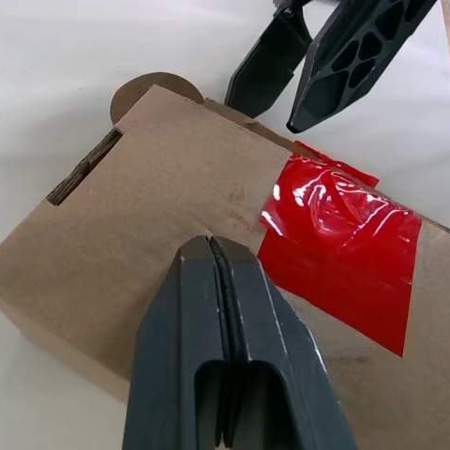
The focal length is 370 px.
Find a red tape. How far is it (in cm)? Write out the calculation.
Pixel: (337, 247)
Endpoints: (266, 201), (411, 285)
Span in the image = sqrt((411 - 266)^2 + (285 - 201)^2) = 168 px
True span ≈ 4.8 cm
Depth = focal length * true span / span in the image = 370 * 4.8 / 168 = 10.6 cm
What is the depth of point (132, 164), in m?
0.11
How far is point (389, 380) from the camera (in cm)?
9.2
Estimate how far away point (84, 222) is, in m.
0.10
